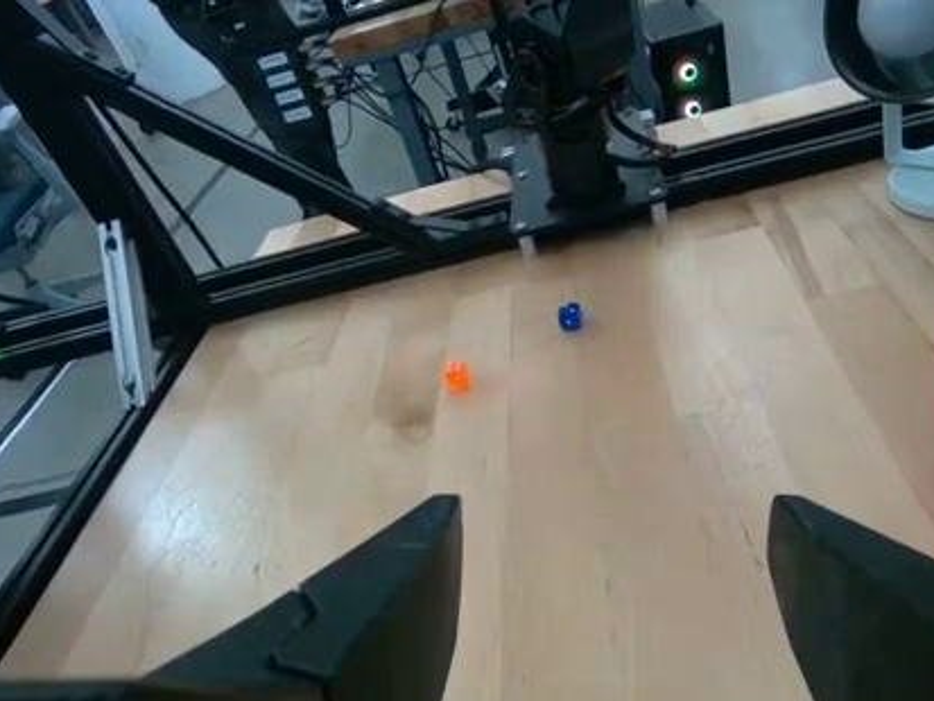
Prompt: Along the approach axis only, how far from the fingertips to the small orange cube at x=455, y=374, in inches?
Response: Approx. 13.6 inches.

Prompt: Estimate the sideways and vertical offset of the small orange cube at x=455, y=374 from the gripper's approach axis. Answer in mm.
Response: It's 75 millimetres to the left and 92 millimetres down.

